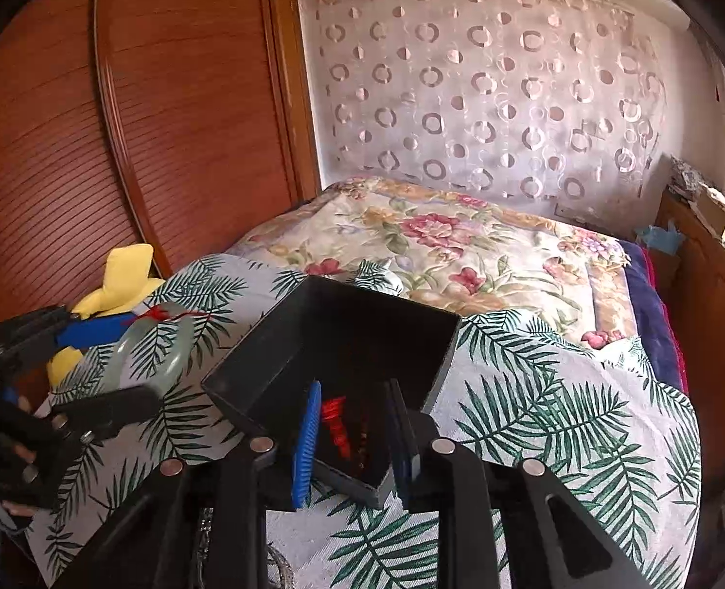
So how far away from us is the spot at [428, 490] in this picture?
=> 0.064 m
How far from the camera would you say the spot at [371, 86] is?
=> 1.654 m
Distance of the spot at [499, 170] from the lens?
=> 1.639 m
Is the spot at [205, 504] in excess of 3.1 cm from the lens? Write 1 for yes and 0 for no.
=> 1
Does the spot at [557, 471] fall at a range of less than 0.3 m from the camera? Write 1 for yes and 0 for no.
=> 1
